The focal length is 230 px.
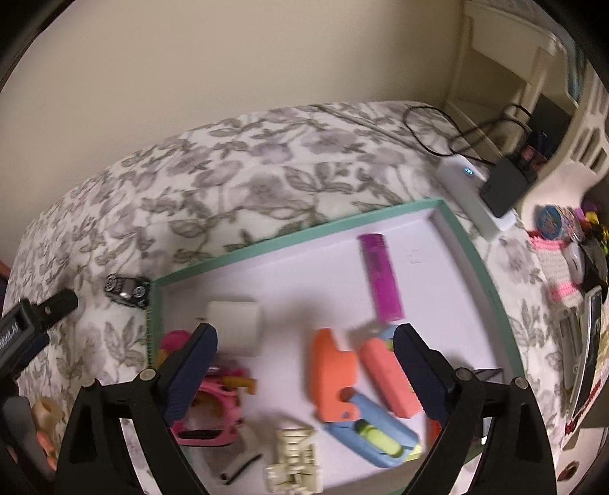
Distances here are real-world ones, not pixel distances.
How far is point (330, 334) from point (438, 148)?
1.028 ft

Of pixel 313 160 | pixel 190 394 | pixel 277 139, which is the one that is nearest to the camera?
pixel 190 394

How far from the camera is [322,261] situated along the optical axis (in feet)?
0.686

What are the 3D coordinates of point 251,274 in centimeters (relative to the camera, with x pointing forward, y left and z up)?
(20.9, 4.7, -1.1)

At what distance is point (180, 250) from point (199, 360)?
0.178 m

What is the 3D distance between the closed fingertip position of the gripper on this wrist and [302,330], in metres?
0.058

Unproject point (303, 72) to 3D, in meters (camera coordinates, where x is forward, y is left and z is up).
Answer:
(0.314, 0.000, 0.337)

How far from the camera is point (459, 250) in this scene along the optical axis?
192mm

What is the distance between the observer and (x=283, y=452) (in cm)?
13.3

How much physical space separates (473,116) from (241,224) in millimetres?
499

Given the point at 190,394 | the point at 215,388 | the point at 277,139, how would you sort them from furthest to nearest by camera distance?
the point at 277,139
the point at 215,388
the point at 190,394

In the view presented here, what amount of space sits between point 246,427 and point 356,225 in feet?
0.648

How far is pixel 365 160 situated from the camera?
0.877 feet

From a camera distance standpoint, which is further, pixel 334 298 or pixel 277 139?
pixel 277 139

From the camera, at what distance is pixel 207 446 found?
11.5cm

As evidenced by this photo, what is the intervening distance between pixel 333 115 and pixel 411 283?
0.948 feet

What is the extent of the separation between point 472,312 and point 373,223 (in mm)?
130

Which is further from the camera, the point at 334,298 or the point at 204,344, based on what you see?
the point at 334,298

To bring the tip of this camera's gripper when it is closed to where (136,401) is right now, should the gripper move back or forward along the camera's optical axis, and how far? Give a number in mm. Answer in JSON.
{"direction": "back", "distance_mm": 78}

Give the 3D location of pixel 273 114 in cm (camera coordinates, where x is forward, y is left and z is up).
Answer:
(33.5, 5.1, 24.7)

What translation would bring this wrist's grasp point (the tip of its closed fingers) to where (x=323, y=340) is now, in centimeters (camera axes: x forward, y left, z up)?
(2.8, -1.3, -1.9)

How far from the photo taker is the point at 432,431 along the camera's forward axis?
0.131 meters

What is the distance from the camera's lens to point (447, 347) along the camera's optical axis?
16.5cm

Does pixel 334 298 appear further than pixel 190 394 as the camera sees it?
Yes

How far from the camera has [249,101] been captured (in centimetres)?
34.2

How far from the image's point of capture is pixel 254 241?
22.7 centimetres

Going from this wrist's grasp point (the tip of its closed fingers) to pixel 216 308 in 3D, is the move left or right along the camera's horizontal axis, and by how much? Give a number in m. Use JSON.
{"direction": "left", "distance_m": 0.068}
